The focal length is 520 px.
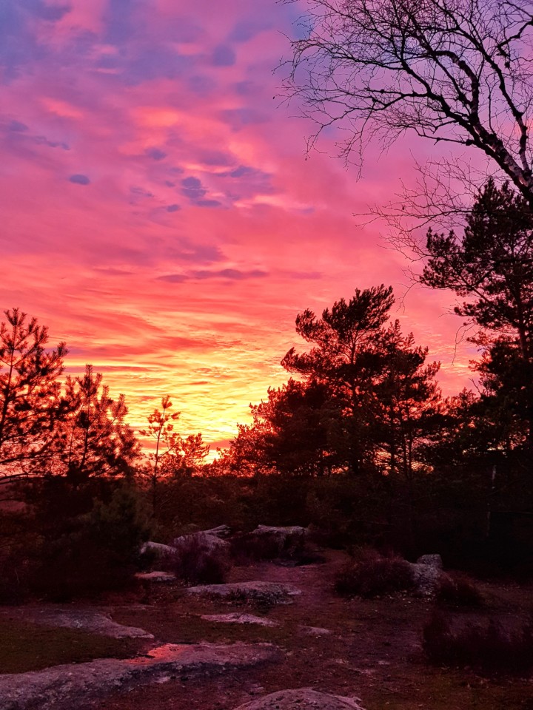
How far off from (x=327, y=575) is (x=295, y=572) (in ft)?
4.58

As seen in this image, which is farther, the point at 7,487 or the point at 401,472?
the point at 401,472

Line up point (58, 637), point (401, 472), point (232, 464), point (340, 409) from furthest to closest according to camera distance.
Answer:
point (232, 464), point (340, 409), point (401, 472), point (58, 637)

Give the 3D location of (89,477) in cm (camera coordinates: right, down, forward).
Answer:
(-571, 395, 1666)

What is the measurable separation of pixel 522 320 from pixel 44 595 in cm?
1638

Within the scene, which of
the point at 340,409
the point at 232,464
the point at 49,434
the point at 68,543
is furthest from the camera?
the point at 232,464

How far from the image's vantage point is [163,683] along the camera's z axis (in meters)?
6.79

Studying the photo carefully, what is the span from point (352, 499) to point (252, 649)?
48.6ft

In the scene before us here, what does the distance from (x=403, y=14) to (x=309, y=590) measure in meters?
13.7

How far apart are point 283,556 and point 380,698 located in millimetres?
14904

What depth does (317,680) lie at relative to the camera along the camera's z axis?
726 centimetres

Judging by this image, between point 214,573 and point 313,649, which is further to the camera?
point 214,573

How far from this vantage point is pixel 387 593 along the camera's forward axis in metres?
13.9

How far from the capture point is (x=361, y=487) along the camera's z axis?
20.6 meters

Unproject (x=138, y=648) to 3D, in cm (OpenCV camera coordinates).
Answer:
(-204, 466, 821)

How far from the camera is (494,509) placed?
52.8 feet

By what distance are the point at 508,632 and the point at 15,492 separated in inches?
523

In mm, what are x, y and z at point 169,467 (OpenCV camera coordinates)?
(-6032, 6996, 32031)

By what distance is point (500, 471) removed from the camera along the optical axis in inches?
693

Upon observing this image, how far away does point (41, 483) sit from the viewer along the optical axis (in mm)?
15469

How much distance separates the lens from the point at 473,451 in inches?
587

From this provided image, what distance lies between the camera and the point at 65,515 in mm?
15656

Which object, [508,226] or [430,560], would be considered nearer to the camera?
[508,226]
